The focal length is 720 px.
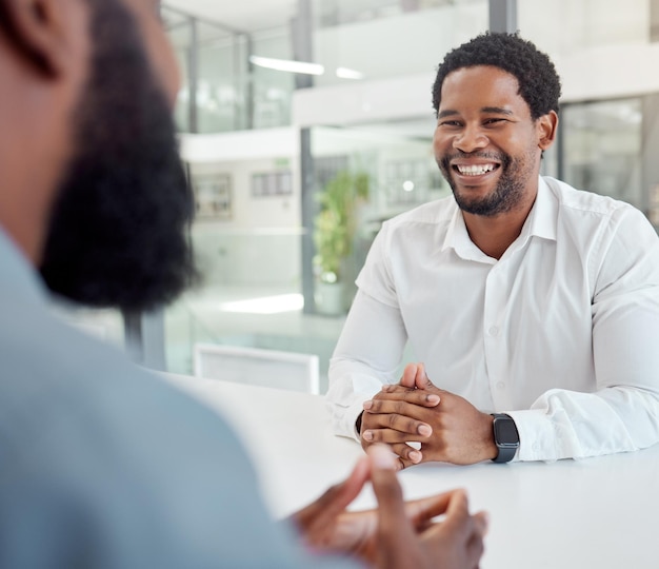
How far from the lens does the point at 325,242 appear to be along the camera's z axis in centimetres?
421

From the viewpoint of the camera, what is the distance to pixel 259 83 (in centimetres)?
438

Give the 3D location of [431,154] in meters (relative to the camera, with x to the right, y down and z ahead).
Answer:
(0.53, -0.68, 3.78)

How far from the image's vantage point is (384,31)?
3.88 m

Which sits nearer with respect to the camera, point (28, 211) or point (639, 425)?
point (28, 211)

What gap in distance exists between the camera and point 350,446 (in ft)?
4.99

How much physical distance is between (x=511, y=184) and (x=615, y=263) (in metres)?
0.34

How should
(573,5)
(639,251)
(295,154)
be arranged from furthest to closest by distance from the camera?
(295,154) > (573,5) > (639,251)

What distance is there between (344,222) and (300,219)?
1.03 feet

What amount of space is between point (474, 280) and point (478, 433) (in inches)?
25.9

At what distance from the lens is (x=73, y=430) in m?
0.27

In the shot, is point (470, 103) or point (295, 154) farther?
point (295, 154)

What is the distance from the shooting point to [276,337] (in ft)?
15.1

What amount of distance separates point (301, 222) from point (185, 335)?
1.40 m

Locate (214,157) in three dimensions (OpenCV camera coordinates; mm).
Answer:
(-746, -821, 4688)

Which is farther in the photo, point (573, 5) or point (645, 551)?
point (573, 5)

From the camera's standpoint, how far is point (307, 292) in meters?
4.33

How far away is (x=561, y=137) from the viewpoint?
3.29m

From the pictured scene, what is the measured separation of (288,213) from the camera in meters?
4.36

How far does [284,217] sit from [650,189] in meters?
2.08

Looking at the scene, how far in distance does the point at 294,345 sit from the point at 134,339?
1111mm

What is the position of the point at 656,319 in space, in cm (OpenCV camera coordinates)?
(74, 8, 163)

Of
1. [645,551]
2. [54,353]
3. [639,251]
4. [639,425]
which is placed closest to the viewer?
[54,353]
